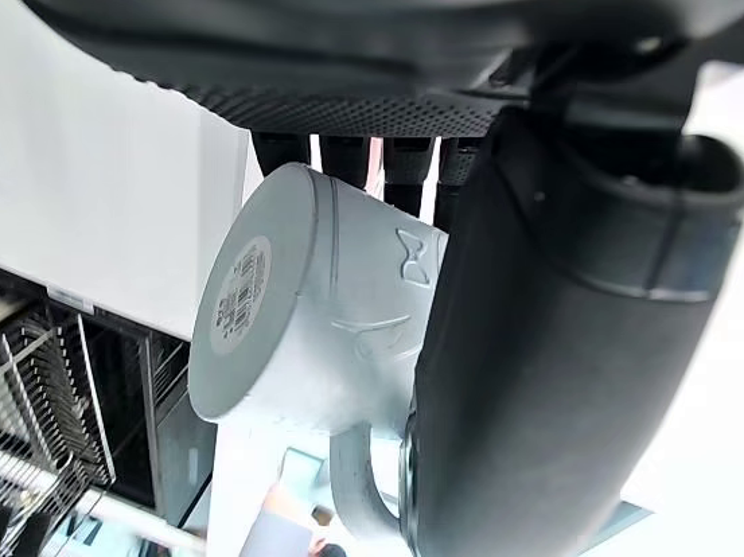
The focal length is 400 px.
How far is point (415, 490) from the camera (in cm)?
7.3
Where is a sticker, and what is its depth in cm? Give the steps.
Position in the image: (244, 287)
Endpoints: (221, 354), (260, 237)
Size in the image = √((260 − 221)² + (354 − 237)²) = 123 px
Actual size ≈ 3.0 cm
Distance = focal length × actual size / size in the image = 400 × 3.0 / 123 = 9.8 cm
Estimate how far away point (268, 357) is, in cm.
7.9
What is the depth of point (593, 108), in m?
0.043
